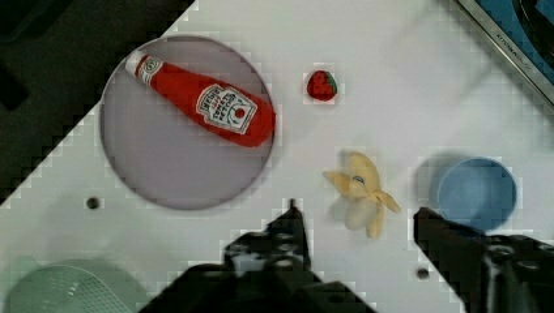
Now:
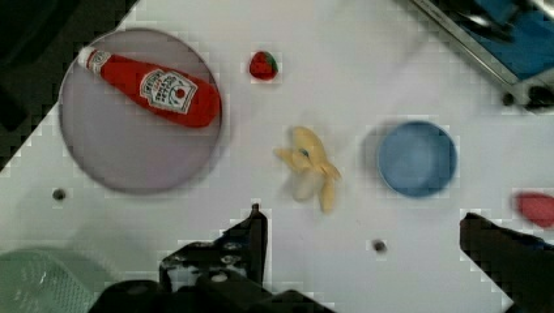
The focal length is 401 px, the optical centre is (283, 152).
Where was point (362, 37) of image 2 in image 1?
out of view
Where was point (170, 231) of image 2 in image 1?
[84, 171]
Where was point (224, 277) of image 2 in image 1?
on the gripper
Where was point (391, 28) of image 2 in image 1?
out of view
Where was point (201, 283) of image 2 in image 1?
on the gripper
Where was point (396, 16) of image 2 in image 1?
out of view
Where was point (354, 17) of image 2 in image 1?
out of view
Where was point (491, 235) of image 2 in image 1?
on the gripper
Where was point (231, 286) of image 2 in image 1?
on the gripper
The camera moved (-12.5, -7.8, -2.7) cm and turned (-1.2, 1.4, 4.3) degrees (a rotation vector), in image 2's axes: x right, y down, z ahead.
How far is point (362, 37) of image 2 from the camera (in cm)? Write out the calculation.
In image 1: out of view, so can't triangulate
Depth by eye ≈ 59.5 cm
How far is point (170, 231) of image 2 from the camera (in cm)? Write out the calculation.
In image 1: (84, 171)
Lens distortion: small
Corrected for the turn = (84, 171) rotated by (1.2, -1.4, -4.3) degrees = (74, 178)
Parallax in x = 74 − 170 = -96 px
Pixels from centre = 74 − 283 = -209 px
Depth = (focal length × move right − pixels from centre × move ahead) ÷ parallax = (401 × (-12.5) − (-209) × (-2.7)) ÷ (-96) = (-5012.5 − 564.3) ÷ (-96) = -5576.8 ÷ (-96) = 58.1 cm
